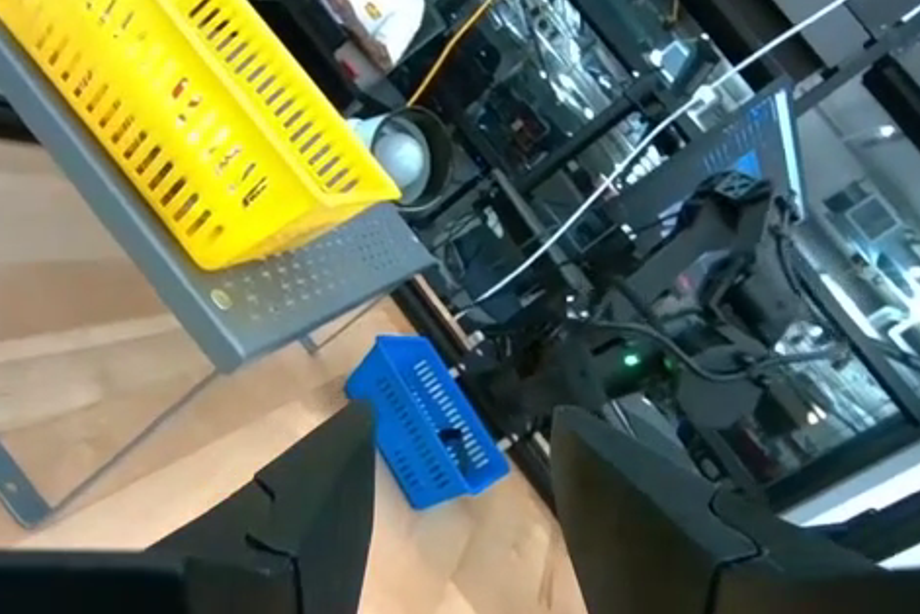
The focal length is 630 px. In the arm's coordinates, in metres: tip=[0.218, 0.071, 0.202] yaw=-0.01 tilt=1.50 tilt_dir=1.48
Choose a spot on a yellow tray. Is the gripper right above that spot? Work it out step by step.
Yellow tray: pixel (184, 85)
Going straight down, the gripper lands: below the image
Gap right in the image ≈ -0.087 m
Gap up in the image ≈ 0.131 m
Image right, in the arm's axes = (cos(yaw), sin(yaw)) = (cos(-0.01), sin(-0.01)) = (1.000, -0.010)
Image up, in the arm's axes = (-sin(yaw), cos(yaw)) = (0.010, 1.000)
Move = gap right * image right + gap up * image up = -0.087 * (1.000, -0.010) + 0.131 * (0.010, 1.000) = (-0.086, 0.132) m
New position = tip + move = (0.218, 0.071) + (-0.086, 0.132) = (0.132, 0.203) m
Distance to move = sqrt((-0.086)^2 + 0.132^2) = 0.158 m
Lined up (within 0.02 m)? 0.158 >= 0.02, so no
